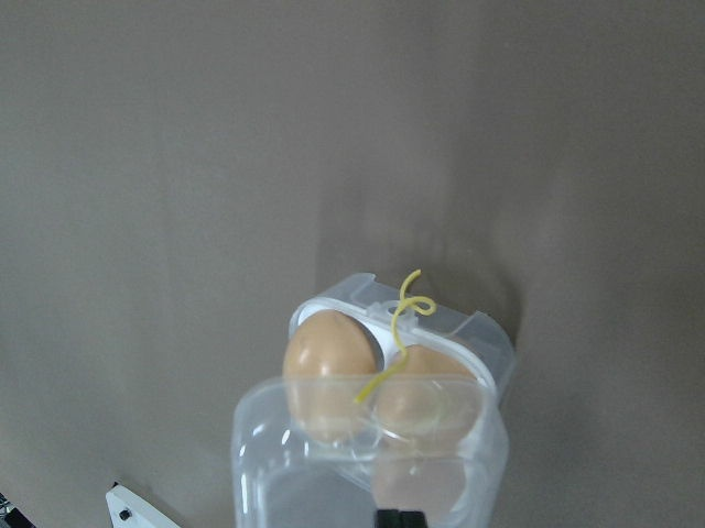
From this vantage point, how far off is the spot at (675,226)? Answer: 0.18 metres
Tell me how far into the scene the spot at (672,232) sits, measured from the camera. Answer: 0.18 metres
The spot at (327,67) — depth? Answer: 0.23 metres
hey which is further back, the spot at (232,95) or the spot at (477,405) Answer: The spot at (232,95)
